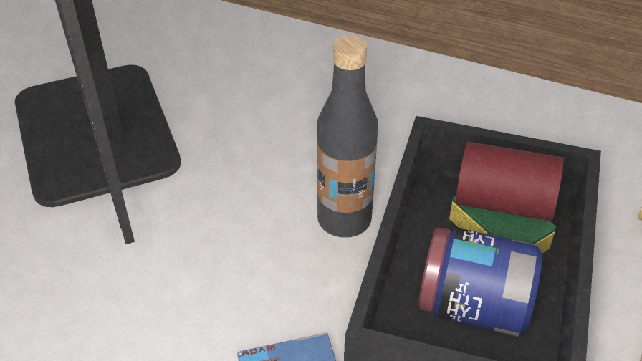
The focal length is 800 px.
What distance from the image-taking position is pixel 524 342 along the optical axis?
0.76 meters

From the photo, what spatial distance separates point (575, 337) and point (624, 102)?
1.455ft

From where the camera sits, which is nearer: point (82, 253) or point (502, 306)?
point (502, 306)

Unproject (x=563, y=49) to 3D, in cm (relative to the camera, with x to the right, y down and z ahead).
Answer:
(66.4, -36.0, 218.0)

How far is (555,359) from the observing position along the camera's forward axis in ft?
2.46

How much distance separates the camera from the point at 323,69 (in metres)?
1.07

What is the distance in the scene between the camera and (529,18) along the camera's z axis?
2284mm

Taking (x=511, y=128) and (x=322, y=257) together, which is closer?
(x=322, y=257)

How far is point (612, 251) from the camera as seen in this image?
2.772ft

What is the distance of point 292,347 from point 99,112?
0.28m

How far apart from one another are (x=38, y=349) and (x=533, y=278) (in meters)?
0.47

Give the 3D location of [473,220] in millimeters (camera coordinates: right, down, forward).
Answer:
(159, 42, 834)

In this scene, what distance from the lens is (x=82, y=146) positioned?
0.94m

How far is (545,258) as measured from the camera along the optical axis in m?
0.83

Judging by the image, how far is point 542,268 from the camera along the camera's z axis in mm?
826

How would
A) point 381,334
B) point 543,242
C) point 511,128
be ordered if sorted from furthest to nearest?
point 511,128
point 543,242
point 381,334

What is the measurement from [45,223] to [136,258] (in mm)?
118

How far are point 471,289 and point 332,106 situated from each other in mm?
213

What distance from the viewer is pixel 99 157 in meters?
0.93

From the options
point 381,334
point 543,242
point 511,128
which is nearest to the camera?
point 381,334

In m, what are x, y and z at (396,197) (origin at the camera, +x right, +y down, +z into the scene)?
(0.076, 0.017, 0.797)

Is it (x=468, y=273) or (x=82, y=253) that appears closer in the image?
(x=468, y=273)

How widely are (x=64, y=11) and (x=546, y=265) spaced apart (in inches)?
21.38
